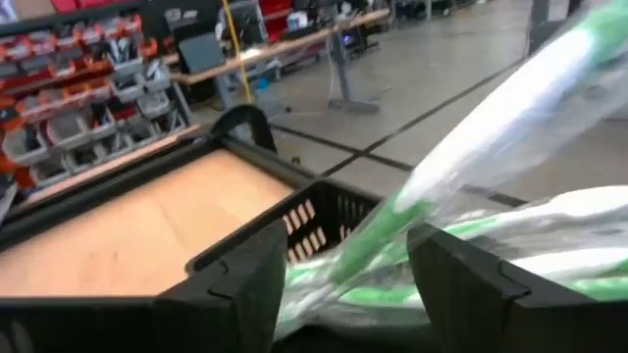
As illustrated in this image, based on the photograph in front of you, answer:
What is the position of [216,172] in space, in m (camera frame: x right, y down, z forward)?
(-0.134, -0.009, 0.423)

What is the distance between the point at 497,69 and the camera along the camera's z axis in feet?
9.789

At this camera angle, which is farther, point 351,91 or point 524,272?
point 351,91

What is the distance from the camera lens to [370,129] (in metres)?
2.509

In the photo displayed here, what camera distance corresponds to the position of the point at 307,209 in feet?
0.731

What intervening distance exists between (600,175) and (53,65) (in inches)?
105.86

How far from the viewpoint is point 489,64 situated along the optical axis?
3.156m

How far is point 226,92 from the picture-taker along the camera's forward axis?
2.316m

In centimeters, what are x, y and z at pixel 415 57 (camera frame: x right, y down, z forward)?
(128.0, -157.8, 409.1)

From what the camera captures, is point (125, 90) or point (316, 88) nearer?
point (125, 90)

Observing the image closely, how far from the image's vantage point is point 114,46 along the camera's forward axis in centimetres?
169.0

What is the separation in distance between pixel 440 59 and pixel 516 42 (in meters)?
0.830

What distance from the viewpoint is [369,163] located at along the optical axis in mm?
2039

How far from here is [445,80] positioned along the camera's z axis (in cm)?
306.5

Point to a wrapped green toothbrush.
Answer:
(461, 176)

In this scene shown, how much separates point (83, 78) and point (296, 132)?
1.578 m

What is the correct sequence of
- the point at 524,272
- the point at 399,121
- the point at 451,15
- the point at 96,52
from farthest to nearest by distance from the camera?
1. the point at 451,15
2. the point at 399,121
3. the point at 96,52
4. the point at 524,272

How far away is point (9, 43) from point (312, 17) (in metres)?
1.944

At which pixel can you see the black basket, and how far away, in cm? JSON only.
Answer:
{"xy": [295, 230], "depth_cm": 21.9}
